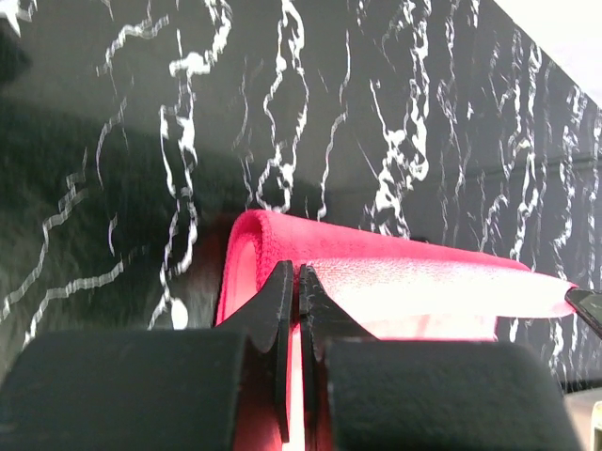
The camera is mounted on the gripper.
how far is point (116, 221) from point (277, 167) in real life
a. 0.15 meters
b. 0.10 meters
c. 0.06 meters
b. 0.10 meters
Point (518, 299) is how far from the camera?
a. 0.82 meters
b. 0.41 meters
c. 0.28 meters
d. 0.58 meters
c. 0.28 meters
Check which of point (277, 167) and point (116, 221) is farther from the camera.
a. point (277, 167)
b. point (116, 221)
a. point (277, 167)
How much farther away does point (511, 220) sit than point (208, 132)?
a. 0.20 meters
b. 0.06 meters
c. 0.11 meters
a. 0.20 meters
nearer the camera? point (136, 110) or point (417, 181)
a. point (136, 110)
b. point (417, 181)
a. point (136, 110)
